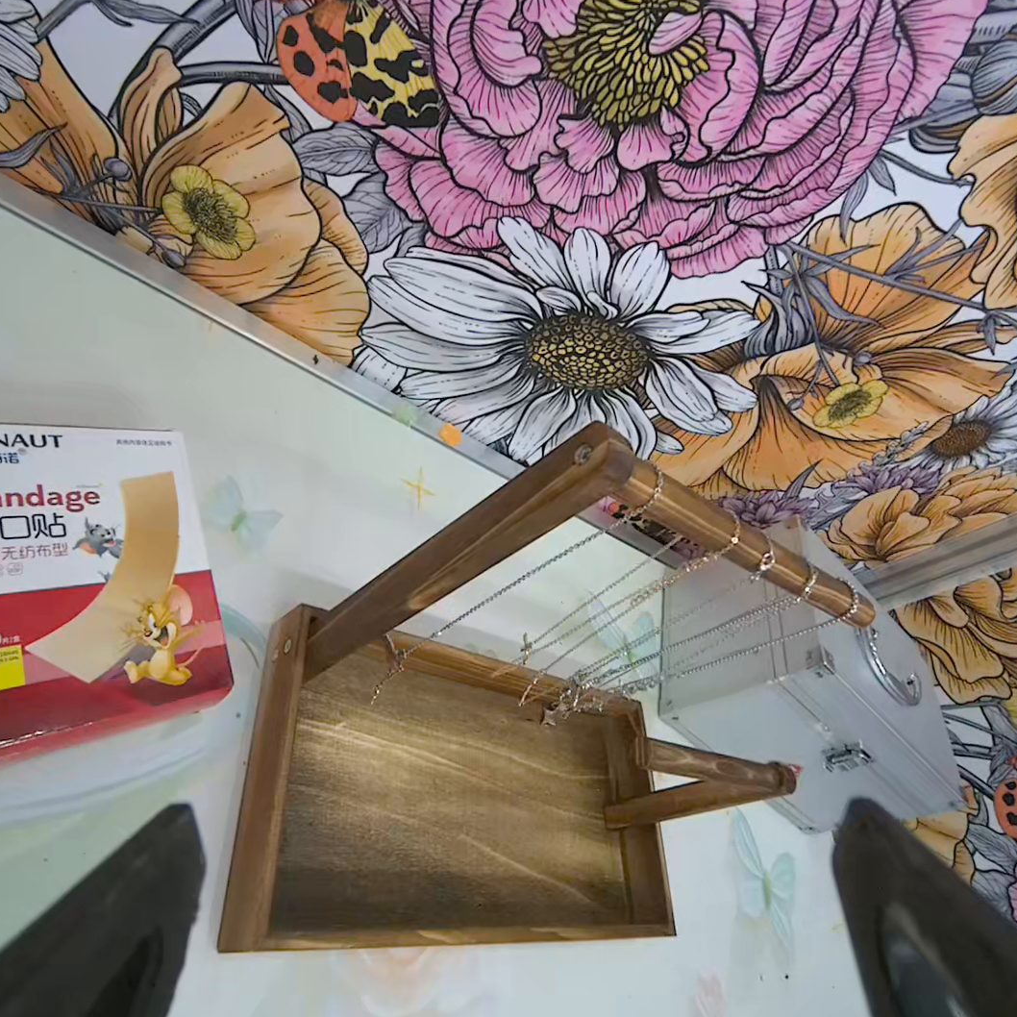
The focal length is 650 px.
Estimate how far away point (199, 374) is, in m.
0.422
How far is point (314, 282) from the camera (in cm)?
47.5
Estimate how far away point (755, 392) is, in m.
0.580
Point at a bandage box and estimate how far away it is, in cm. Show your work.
Pixel: (76, 641)
Endpoints: (60, 427), (84, 740)
Apparent size = sqrt((84 - 60)^2 + (740 - 427)^2) = 314 px
Physical size: about 13.3 cm
Depth = focal length * physical size / apparent size = 650 * 13.3 / 314 = 27.5 cm
